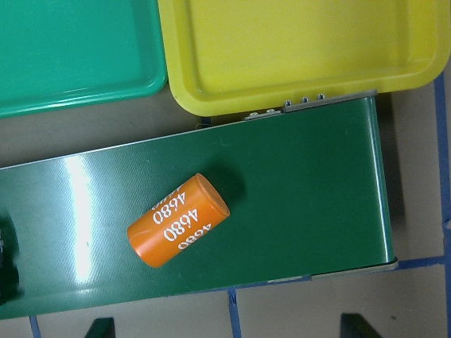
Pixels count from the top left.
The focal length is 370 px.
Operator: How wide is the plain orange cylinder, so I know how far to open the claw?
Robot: 4.5 cm, roughly.
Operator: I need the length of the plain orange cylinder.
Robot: 8.6 cm end to end.
